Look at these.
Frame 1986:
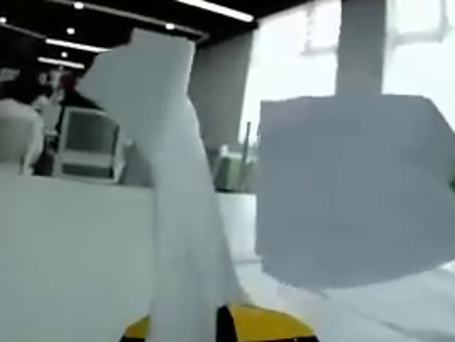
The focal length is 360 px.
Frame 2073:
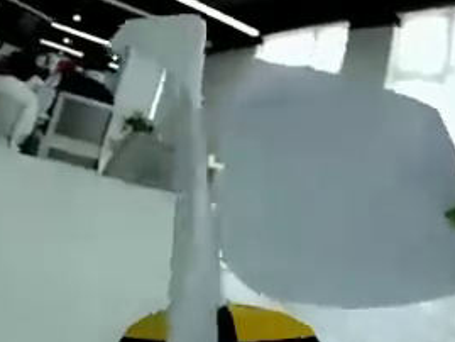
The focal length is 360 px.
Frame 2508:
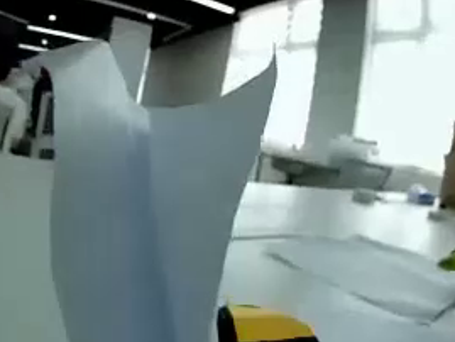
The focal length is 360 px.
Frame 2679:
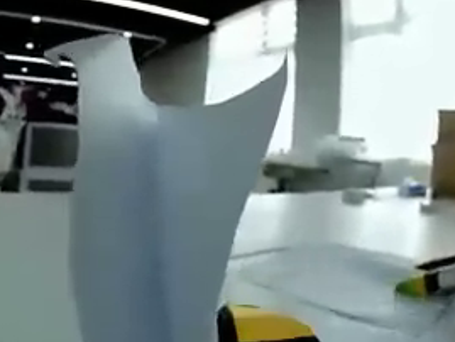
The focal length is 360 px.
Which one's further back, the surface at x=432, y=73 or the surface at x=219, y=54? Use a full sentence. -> Of the two, the surface at x=432, y=73 and the surface at x=219, y=54, the farther is the surface at x=219, y=54.
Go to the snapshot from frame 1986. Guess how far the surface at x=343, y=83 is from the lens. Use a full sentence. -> The surface at x=343, y=83 has a depth from the camera of 11.0 ft.
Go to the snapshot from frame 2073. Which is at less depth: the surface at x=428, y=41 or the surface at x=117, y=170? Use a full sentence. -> Between the surface at x=117, y=170 and the surface at x=428, y=41, the nearer to the camera turns out to be the surface at x=117, y=170.
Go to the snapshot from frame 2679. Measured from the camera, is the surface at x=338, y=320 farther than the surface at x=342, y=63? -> no
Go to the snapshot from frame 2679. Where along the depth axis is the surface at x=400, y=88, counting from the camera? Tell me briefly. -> The depth of the surface at x=400, y=88 is 8.7 ft.
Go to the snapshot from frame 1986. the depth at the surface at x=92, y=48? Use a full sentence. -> The z-distance from the camera to the surface at x=92, y=48 is 19.3 ft.
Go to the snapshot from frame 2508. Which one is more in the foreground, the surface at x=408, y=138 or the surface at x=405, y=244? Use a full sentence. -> Of the surface at x=405, y=244 and the surface at x=408, y=138, the one nearer the lens is the surface at x=405, y=244.
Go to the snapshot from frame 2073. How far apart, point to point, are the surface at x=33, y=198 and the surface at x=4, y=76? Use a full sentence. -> The surface at x=4, y=76 lies at a distance from the surface at x=33, y=198 of about 5.5 ft.
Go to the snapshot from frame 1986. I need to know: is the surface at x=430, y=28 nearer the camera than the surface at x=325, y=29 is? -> yes
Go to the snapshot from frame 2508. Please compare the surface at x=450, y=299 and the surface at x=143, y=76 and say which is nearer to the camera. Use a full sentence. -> In the depth comparison of the surface at x=450, y=299 and the surface at x=143, y=76, the closer one is the surface at x=450, y=299.
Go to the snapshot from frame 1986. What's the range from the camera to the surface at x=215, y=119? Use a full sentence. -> The estimated depth of the surface at x=215, y=119 from the camera is 18.8 ft.
